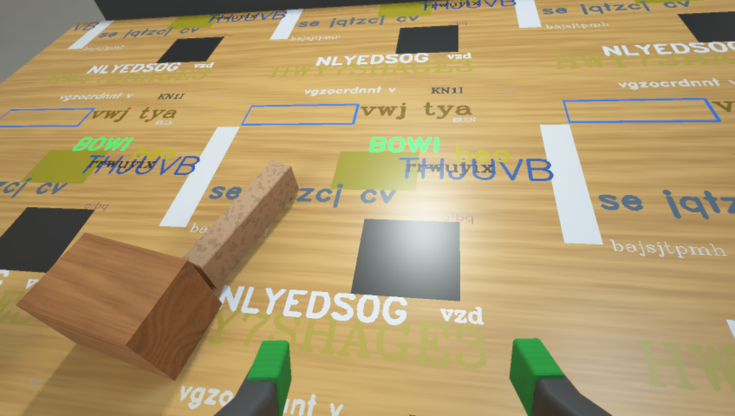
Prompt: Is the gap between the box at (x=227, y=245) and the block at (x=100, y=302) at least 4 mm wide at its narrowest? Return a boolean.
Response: true

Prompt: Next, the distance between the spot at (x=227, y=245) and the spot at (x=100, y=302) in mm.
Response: 75 mm

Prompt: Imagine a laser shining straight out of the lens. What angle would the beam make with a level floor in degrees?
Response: 48 degrees

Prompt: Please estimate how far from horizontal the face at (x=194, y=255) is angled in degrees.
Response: 0 degrees

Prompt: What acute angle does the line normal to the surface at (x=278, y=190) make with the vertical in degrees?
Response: 90 degrees

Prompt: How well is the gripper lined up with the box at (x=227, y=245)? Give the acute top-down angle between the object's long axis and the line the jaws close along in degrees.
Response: 62 degrees

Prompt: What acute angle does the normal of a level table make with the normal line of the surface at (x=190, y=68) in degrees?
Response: 0 degrees

